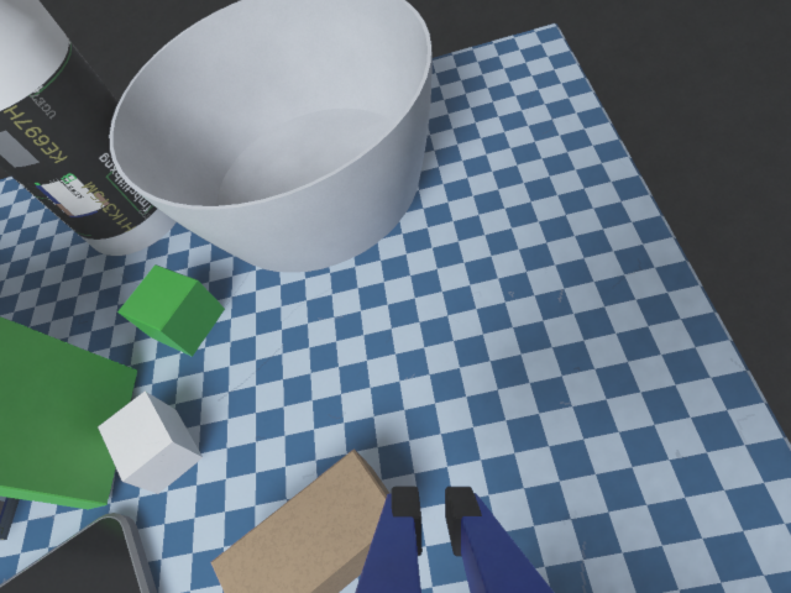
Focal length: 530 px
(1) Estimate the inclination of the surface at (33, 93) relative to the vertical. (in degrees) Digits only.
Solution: 1
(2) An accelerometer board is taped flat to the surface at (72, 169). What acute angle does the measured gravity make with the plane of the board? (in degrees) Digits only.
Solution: 0
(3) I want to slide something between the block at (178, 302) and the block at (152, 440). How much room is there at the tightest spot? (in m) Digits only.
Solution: 0.025
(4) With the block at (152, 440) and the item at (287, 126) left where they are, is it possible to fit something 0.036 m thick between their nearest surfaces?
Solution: Yes.
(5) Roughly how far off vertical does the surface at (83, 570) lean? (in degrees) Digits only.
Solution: 90
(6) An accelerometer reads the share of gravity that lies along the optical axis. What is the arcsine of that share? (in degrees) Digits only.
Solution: 56
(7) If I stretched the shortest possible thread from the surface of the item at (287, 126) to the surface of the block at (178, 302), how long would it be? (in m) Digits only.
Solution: 0.018
